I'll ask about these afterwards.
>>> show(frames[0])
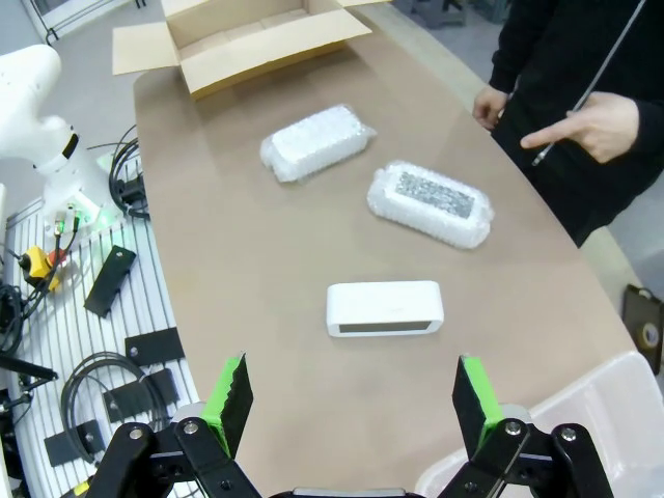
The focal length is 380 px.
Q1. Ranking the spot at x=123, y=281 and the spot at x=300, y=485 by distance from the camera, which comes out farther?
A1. the spot at x=123, y=281

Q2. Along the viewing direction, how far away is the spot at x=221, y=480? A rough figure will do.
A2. 7 cm

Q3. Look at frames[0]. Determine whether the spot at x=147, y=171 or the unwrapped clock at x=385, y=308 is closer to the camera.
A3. the unwrapped clock at x=385, y=308

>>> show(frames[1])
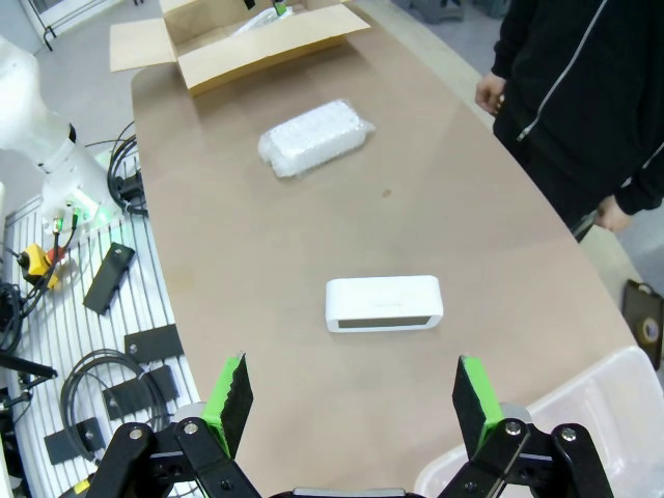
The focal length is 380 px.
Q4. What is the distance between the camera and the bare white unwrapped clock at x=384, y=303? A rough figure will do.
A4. 41 cm

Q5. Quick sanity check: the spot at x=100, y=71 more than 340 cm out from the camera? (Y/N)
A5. N

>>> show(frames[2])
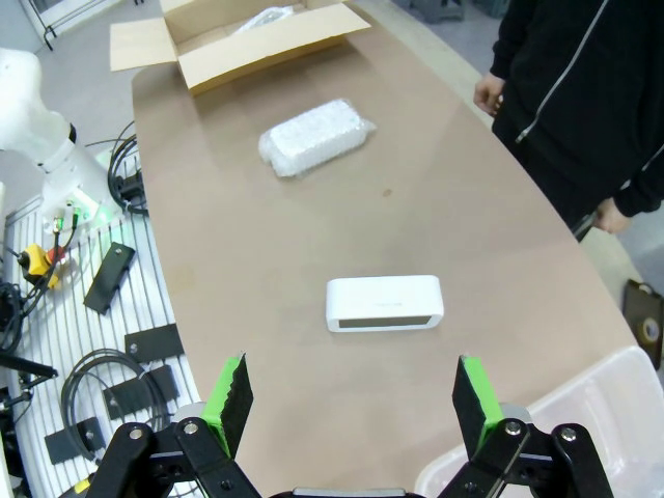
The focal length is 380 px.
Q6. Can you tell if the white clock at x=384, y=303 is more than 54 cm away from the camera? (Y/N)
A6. N

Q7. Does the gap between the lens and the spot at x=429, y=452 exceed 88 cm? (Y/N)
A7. N

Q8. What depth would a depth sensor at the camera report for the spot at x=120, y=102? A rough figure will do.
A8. 200 cm

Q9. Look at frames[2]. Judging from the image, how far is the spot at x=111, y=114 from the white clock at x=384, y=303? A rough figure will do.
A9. 231 cm

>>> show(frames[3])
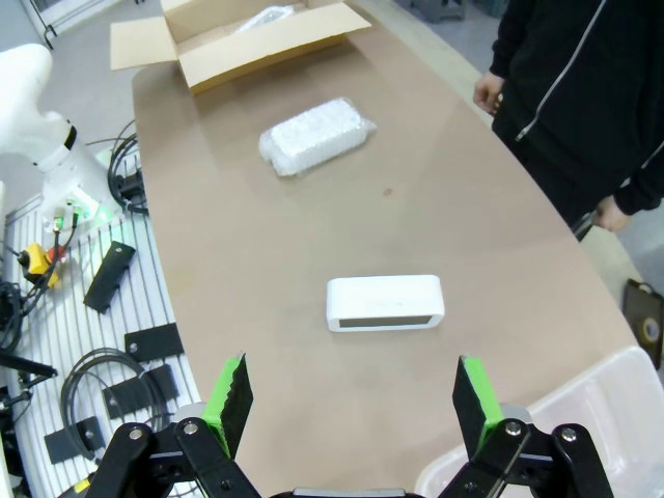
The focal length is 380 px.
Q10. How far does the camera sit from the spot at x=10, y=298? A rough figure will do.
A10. 60 cm

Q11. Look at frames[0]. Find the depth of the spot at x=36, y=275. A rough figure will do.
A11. 63 cm

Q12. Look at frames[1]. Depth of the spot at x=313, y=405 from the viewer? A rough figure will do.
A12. 44 cm

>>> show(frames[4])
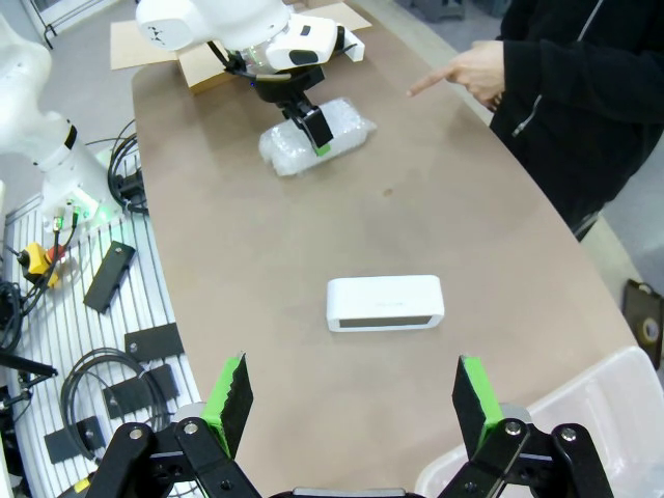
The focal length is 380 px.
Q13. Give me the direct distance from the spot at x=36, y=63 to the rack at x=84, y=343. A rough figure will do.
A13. 54 cm

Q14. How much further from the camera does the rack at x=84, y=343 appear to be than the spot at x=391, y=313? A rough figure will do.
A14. 21 cm

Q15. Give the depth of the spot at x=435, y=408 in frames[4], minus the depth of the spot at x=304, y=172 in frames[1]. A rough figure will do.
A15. -16 cm

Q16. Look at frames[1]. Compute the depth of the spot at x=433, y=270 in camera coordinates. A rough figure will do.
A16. 51 cm

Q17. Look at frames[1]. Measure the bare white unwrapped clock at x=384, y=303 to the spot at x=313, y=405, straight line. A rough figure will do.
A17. 15 cm

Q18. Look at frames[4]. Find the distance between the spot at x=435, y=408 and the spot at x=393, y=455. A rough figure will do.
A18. 8 cm

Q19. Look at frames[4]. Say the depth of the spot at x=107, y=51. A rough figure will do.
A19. 232 cm

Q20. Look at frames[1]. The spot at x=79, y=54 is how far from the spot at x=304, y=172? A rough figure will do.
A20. 325 cm

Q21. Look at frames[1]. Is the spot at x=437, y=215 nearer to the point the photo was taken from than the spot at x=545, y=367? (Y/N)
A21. N

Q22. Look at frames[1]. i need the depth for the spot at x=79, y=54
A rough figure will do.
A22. 239 cm

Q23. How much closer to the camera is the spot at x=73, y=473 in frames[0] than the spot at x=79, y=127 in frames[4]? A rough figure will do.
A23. 143 cm

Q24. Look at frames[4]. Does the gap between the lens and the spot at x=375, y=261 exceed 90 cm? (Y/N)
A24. N

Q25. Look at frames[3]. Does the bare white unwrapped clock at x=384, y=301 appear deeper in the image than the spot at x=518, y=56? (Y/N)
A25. N

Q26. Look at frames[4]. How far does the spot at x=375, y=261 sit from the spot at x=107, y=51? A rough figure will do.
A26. 309 cm

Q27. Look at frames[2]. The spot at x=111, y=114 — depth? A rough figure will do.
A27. 196 cm

